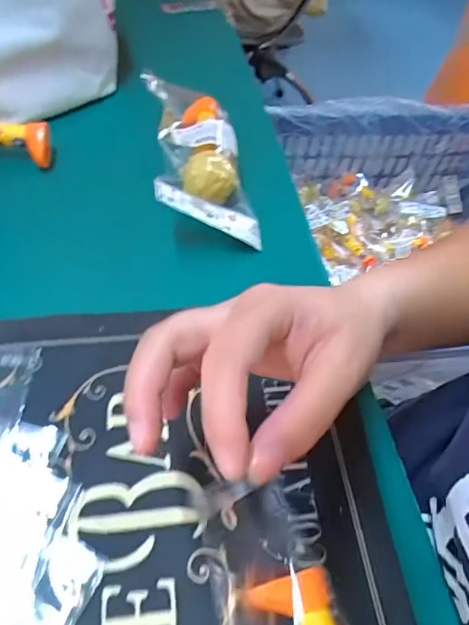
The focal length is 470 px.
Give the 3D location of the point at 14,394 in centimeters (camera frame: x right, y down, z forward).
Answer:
(-14.4, 5.4, 31.1)

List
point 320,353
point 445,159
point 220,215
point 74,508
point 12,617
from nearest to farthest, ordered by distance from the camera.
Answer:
point 320,353, point 12,617, point 74,508, point 220,215, point 445,159

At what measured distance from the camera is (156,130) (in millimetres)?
464

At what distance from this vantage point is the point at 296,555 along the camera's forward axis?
0.27 m

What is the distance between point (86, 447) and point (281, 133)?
1003 millimetres

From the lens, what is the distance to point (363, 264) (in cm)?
92.2

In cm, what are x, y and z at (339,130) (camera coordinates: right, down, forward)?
(25.3, -43.6, 113.9)

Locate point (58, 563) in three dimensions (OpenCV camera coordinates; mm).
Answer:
(-96, 137, 258)

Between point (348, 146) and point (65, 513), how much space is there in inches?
43.37

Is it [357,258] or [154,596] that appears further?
[357,258]

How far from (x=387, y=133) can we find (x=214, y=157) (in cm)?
91.6

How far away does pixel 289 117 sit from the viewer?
110.7 centimetres

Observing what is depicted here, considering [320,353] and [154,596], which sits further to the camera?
[154,596]

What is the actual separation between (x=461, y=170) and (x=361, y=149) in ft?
1.02

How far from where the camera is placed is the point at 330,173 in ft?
4.00

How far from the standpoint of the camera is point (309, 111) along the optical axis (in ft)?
3.71

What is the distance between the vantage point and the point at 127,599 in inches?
9.92

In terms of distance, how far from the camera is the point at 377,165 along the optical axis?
1.25 m

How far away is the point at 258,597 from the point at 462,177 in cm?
132.7

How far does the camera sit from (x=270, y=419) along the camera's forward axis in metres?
0.19

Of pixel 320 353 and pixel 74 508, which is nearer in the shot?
pixel 320 353

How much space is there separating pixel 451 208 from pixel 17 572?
139.1 centimetres

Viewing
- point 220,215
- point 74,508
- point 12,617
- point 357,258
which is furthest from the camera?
point 357,258
